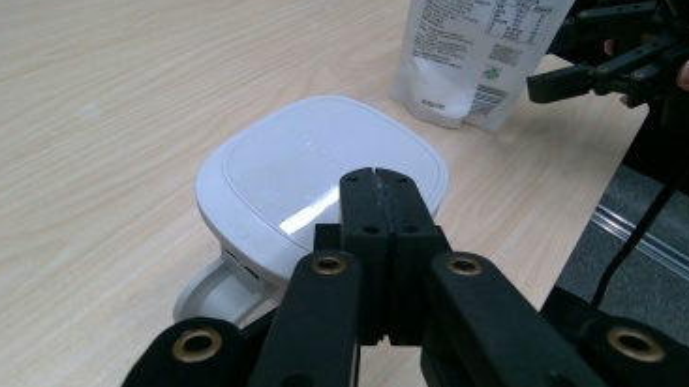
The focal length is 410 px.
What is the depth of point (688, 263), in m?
1.135
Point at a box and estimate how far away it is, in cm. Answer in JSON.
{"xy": [320, 162], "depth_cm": 14.9}
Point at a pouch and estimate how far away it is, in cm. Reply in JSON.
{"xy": [479, 46], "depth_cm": 30.9}
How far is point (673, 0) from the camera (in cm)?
27.5
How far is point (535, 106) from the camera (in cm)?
40.4
